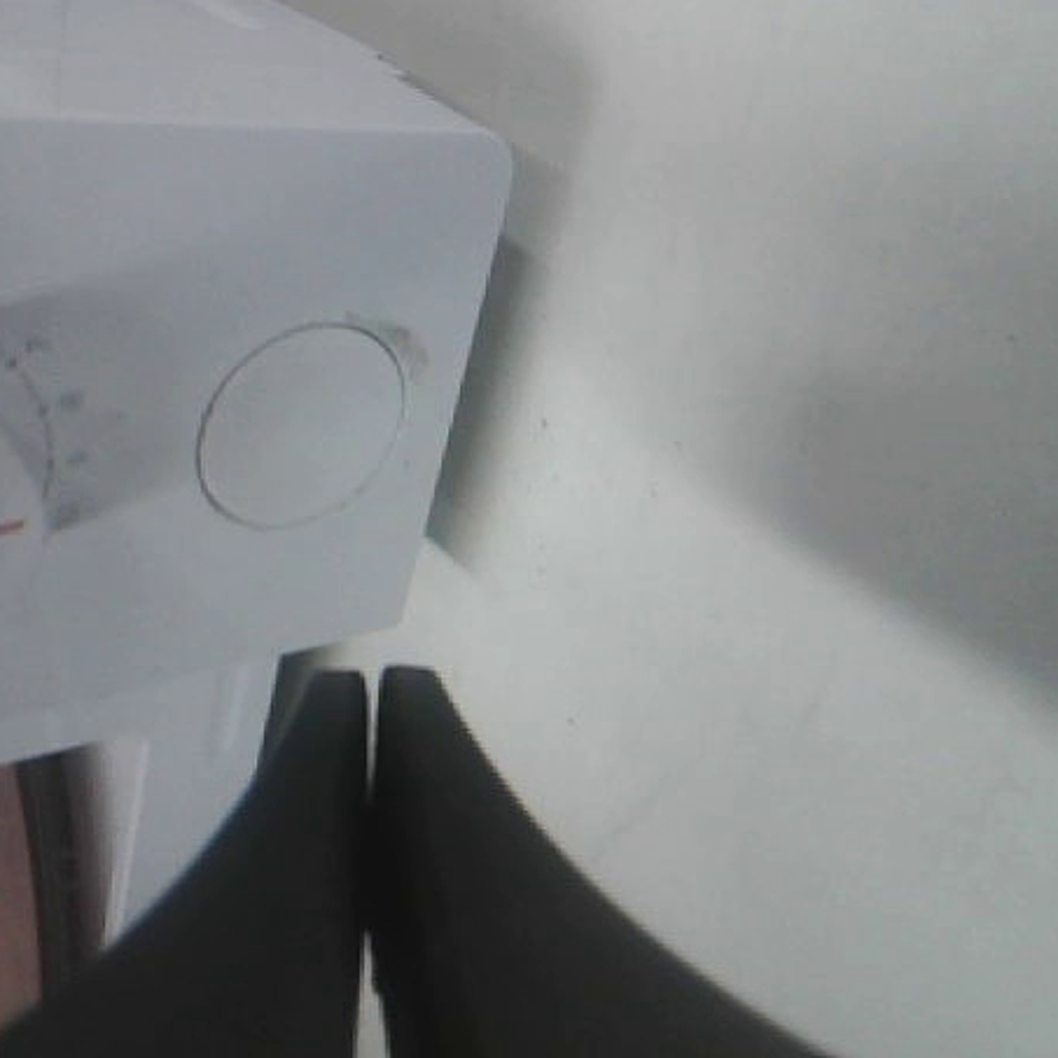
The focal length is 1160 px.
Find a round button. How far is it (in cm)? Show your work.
Pixel: (302, 421)
Edge pixels: (218, 510), (385, 343)
Size in the image = sqrt((385 - 218)^2 + (510 - 343)^2) = 236 px
Actual size ≈ 3.6 cm
Distance = focal length * actual size / size in the image = 1160 * 3.6 / 236 = 17.7 cm
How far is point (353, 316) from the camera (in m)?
0.172
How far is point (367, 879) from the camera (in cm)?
10.3
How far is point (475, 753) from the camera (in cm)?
9.9
